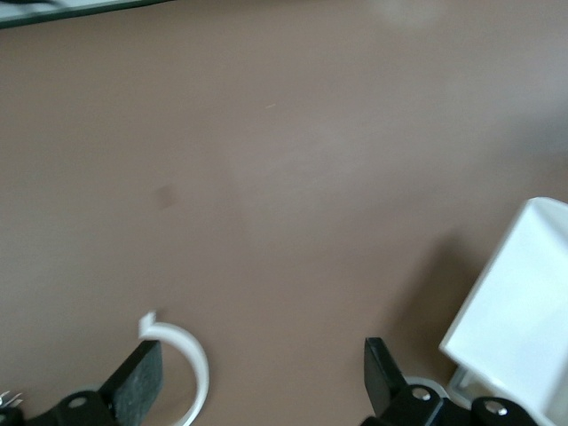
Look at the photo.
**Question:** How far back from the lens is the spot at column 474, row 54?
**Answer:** 0.659 metres.

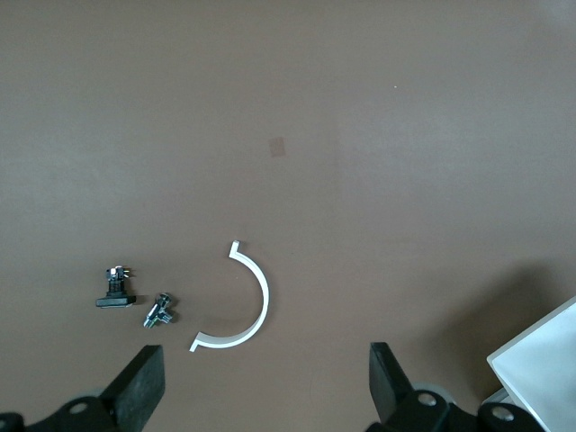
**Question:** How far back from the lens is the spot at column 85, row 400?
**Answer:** 0.106 metres.

